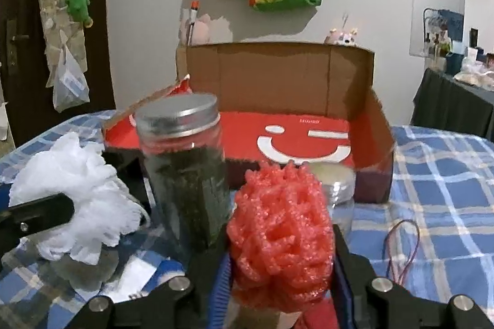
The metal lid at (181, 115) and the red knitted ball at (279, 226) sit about 9.5 centimeters from each other.
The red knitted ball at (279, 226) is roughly 3.6 centimeters across.
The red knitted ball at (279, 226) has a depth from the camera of 8.8 centimeters.
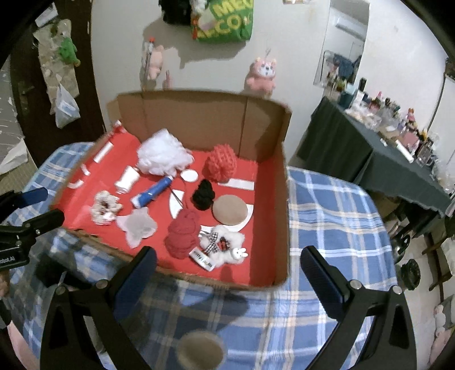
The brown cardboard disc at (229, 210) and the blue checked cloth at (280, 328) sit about 18.5 centimeters from each other.
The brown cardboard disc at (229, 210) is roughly 5.3 centimeters across.
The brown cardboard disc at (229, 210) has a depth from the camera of 26.5 centimeters.
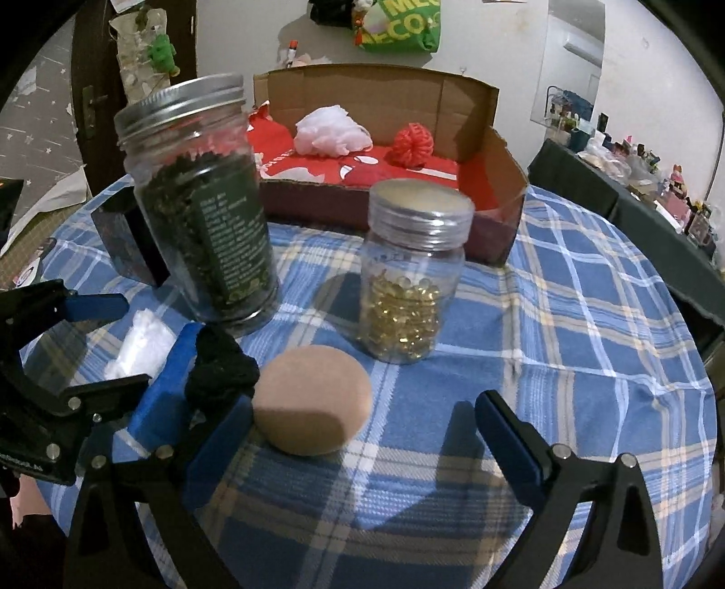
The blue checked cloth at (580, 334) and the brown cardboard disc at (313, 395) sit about 18.3 centimeters from each other.
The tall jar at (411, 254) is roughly 4.1 centimeters across.
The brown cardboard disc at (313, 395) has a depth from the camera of 11.3 centimeters.
